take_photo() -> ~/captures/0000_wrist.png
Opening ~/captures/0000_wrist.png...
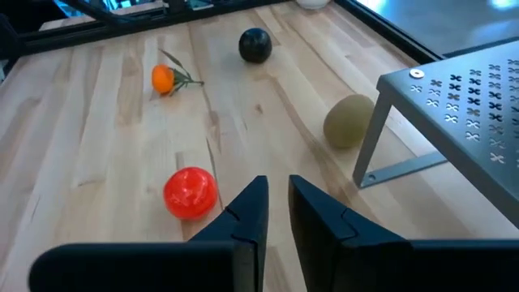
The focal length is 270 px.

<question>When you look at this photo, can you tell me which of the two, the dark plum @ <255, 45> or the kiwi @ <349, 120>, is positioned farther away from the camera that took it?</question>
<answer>the dark plum</answer>
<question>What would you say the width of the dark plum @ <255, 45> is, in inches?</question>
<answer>2.2 inches</answer>
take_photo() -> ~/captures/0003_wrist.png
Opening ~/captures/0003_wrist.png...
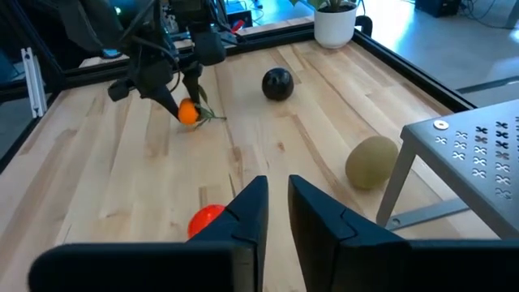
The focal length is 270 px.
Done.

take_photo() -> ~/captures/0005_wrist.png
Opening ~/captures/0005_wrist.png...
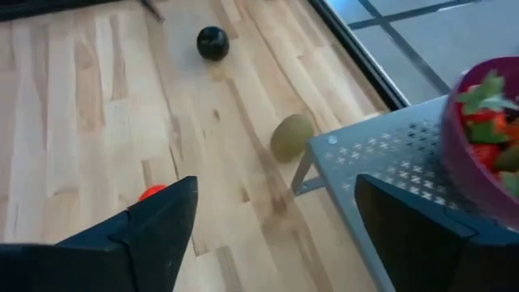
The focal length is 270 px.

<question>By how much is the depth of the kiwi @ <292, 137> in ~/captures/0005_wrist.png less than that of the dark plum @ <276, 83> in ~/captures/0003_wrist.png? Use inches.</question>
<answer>4.0 inches</answer>
